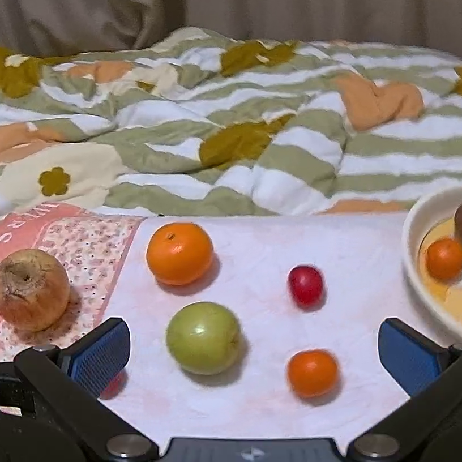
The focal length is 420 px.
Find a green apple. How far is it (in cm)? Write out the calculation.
Position in the image: (204, 338)
Endpoints: (166, 344), (241, 334)
Size in the image = sqrt((241 - 166)**2 + (344 - 334)**2) = 76 px
Physical size ~ 5.4 cm
Distance from the camera = focal length * physical size / size in the image = 420 * 5.4 / 76 = 29.8 cm
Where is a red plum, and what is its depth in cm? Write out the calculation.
Position in the image: (306, 286)
Endpoints: (302, 264), (310, 310)
Size in the image = sqrt((310 - 302)**2 + (310 - 264)**2) = 47 px
Physical size ~ 3.8 cm
Distance from the camera = focal length * physical size / size in the image = 420 * 3.8 / 47 = 34.0 cm
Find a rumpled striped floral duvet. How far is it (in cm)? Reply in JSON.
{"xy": [246, 141], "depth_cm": 80.5}
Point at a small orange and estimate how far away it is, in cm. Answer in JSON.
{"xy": [312, 372], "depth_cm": 26.8}
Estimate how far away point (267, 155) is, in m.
0.721
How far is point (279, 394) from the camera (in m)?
0.287
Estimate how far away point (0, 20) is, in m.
1.234
